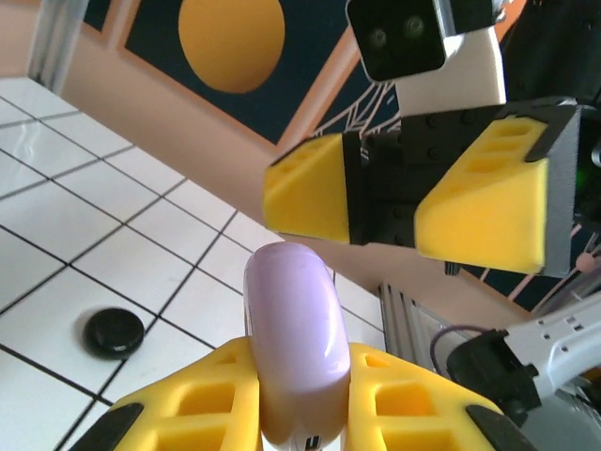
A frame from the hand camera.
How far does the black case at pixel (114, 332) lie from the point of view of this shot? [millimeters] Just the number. 311
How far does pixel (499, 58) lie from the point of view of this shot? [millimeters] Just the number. 157
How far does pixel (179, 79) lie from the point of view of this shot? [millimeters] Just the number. 638
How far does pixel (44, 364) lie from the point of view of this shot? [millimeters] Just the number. 280
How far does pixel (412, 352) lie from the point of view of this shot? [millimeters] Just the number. 585
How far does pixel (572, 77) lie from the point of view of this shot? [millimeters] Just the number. 190
